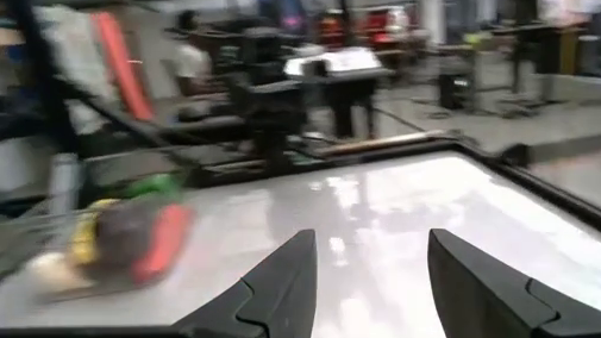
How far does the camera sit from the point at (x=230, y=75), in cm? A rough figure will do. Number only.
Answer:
56
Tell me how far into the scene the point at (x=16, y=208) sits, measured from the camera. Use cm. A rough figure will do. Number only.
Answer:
77
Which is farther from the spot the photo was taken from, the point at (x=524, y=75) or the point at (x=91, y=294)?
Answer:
point at (x=524, y=75)
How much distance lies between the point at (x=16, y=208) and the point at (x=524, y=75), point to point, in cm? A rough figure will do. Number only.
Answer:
495
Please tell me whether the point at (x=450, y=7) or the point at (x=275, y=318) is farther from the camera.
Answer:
point at (x=450, y=7)
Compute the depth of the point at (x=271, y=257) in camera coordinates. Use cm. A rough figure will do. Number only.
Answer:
9
